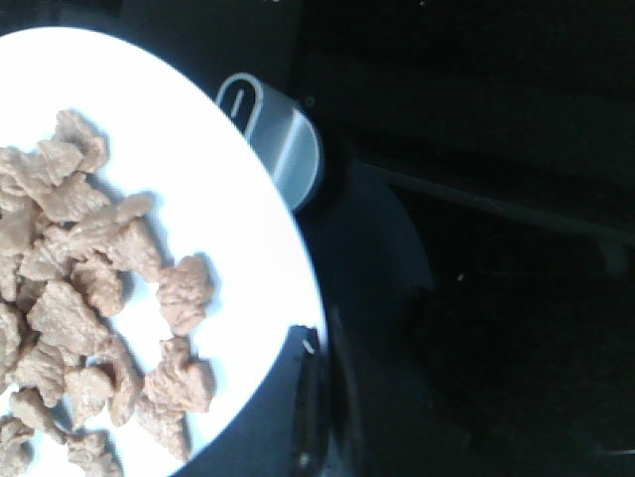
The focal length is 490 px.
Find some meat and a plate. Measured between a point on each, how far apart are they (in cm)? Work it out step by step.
Meat: pixel (186, 290), depth ≈ 14.3 cm
Plate: pixel (177, 149), depth ≈ 14.1 cm
Gap across the image ≈ 4.1 cm
Depth gap = 14.3 − 14.1 = 0.2 cm
Straight-line distance = √(gap across the image² + depth gap²) = √(4.1² + 0.2²) = 4.1 cm
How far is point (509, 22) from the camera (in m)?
0.153
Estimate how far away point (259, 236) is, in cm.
12.6
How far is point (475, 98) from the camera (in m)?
0.155
